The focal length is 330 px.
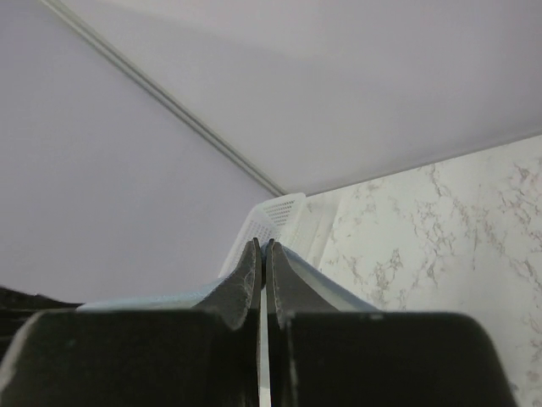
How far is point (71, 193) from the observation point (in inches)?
30.57

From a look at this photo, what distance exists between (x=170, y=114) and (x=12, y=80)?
369 millimetres

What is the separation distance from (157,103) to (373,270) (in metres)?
0.73

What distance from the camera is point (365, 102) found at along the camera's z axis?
70.9cm

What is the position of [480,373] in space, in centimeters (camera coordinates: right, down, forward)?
(2.0, 1.6, 3.1)

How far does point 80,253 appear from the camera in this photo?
30.25 inches

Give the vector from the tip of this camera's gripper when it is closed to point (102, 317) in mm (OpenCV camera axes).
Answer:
(-16, -9, -114)

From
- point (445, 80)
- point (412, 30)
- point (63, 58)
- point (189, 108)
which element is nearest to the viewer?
point (412, 30)

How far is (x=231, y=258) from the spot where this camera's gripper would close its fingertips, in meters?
0.86

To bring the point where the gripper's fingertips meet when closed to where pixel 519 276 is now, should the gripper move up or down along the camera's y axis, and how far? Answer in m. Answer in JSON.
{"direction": "down", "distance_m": 0.087}

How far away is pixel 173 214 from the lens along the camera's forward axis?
0.92m

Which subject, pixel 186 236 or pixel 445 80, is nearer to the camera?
pixel 445 80

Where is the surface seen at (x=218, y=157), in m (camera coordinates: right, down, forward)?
(-0.161, -0.148, 1.039)

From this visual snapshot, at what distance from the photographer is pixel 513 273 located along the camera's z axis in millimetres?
497

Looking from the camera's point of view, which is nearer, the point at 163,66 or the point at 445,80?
the point at 445,80

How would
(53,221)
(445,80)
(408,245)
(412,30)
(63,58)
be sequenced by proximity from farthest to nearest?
(63,58)
(53,221)
(408,245)
(445,80)
(412,30)

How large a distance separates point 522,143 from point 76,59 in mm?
1018

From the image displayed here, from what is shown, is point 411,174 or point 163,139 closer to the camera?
point 411,174

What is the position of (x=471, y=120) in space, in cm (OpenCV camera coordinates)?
(39.9, -16.5, 64.8)

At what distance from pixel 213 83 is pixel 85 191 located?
1.352 feet

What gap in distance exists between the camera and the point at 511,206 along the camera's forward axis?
0.56 m

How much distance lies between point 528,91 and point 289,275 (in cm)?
67.1

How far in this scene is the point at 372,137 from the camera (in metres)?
0.79

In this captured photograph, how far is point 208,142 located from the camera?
3.361 ft

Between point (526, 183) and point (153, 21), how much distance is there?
829 mm

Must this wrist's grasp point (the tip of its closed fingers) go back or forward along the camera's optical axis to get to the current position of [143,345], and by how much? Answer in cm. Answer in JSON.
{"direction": "back", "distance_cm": 11.7}

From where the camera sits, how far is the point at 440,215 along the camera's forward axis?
2.150 feet
